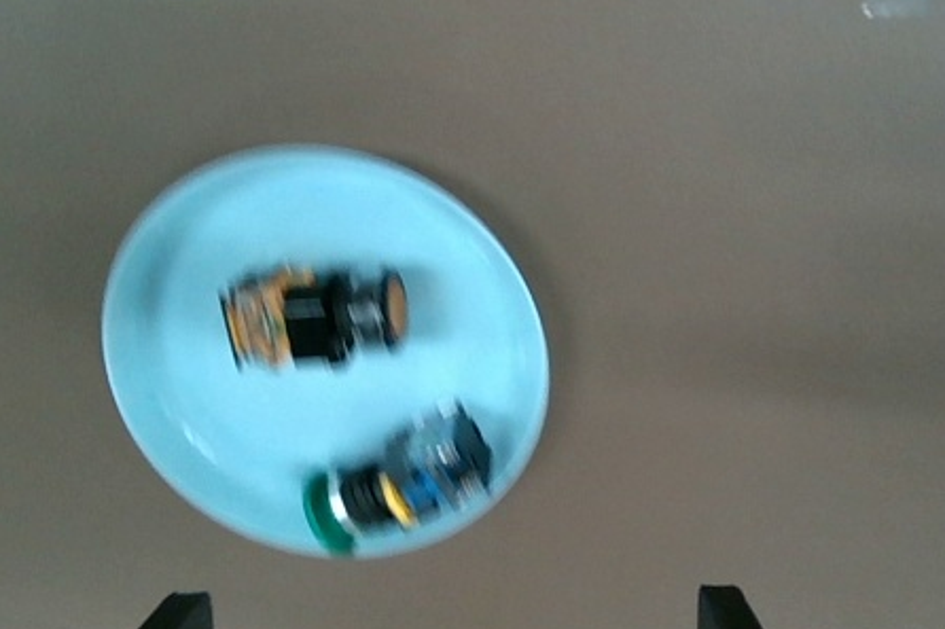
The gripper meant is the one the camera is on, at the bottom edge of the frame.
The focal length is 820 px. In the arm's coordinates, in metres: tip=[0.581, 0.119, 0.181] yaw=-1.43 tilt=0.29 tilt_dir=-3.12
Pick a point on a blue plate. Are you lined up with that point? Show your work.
Blue plate: at (232, 435)
Spot straight below the gripper: (501, 280)
Offset right in the image ~ -0.125 m
Offset up in the image ~ -0.074 m
Image right, in the arm's axes = (cos(yaw), sin(yaw)) = (cos(-1.43), sin(-1.43)) = (0.140, -0.990)
Image up, in the arm's axes = (-sin(yaw), cos(yaw)) = (0.990, 0.140)
Move = offset right * image right + offset up * image up = -0.125 * (0.140, -0.990) + (-0.074) * (0.990, 0.140) = (-0.091, 0.113) m
Target = tip + move = (0.581, 0.119) + (-0.091, 0.113) = (0.490, 0.232) m
Distance to move = sqrt((-0.091)**2 + 0.113**2) = 0.145 m
Lined up (within 0.02 m)? 0.145 >= 0.02, so no
